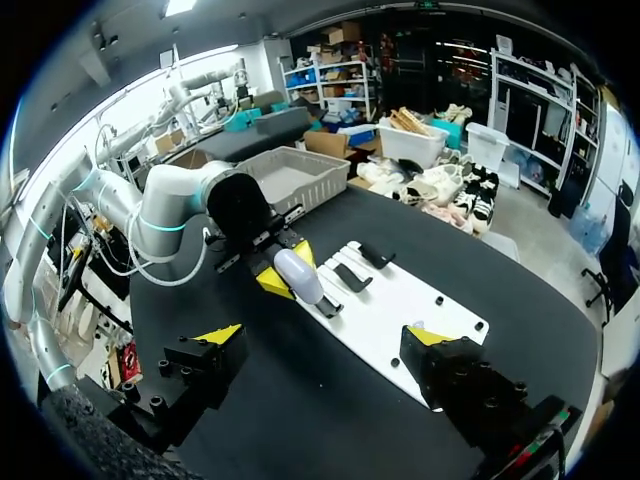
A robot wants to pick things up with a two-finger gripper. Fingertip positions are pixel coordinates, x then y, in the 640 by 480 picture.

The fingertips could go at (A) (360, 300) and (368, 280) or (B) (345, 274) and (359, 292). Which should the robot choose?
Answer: A

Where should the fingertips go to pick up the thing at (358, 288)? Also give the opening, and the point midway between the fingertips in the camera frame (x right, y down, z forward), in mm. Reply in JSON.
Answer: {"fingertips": [[343, 291], [360, 274]], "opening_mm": 42, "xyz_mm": [44, 52, 333]}

